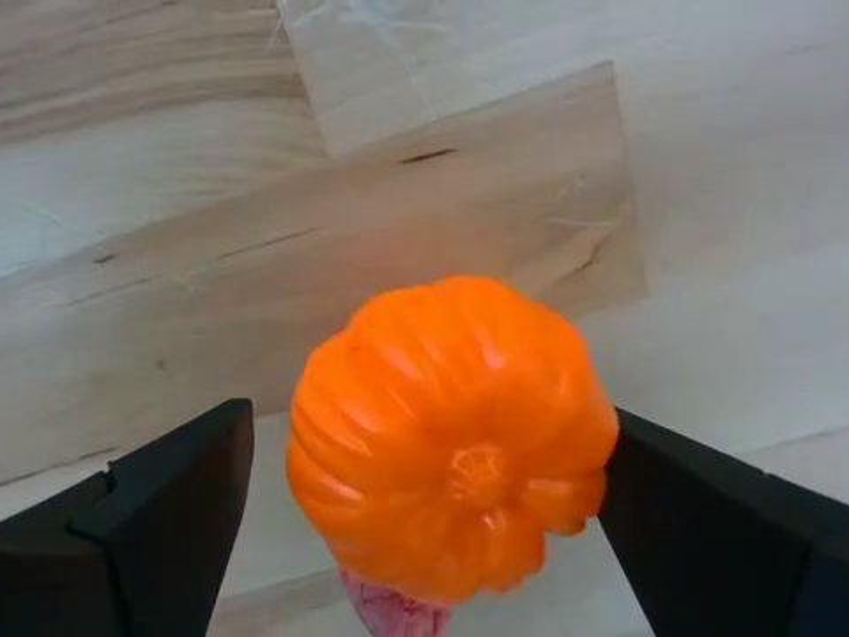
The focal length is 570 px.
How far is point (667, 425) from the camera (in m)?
0.121
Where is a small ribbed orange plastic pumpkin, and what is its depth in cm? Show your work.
Location: (453, 436)
Edges: (308, 520), (593, 367)
Apparent size = √((593 - 308)² + (520 - 367)²) = 323 px
Physical size ≈ 4.9 cm
Distance = focal length · physical size / apparent size = 570 · 4.9 / 323 = 8.6 cm
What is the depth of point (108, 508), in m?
0.064
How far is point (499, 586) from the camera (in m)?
0.089
